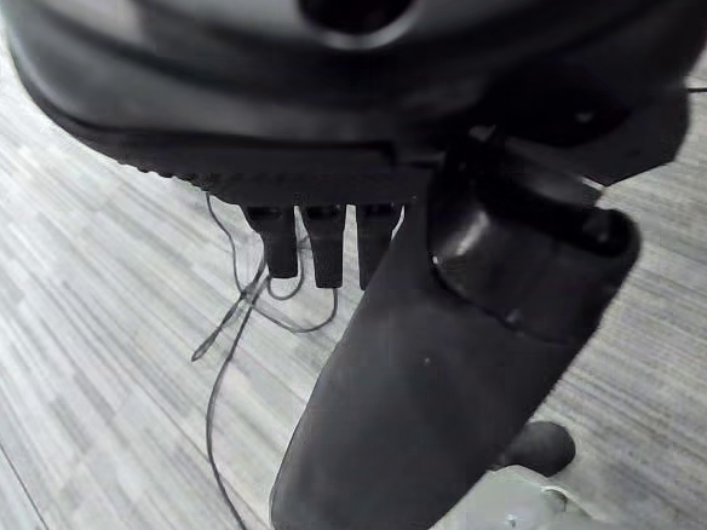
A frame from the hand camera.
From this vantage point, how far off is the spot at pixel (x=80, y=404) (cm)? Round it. 79 centimeters, roughly.
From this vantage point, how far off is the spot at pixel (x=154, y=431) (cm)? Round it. 70 centimeters, roughly.
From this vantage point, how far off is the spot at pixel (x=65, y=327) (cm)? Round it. 89 centimeters, roughly.
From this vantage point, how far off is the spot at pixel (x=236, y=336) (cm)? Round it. 71 centimeters, roughly.
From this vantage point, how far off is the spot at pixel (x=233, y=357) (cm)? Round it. 70 centimeters, roughly.
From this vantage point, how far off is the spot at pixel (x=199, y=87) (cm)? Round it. 5 centimeters, roughly.
